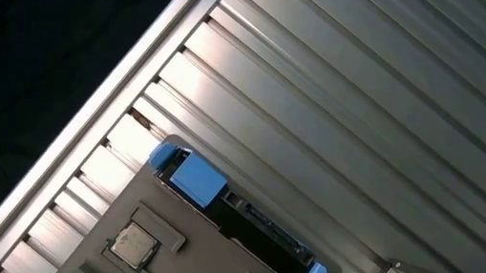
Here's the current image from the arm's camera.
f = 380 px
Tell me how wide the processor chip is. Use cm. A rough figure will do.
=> about 4cm
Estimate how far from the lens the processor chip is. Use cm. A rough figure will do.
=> about 35cm
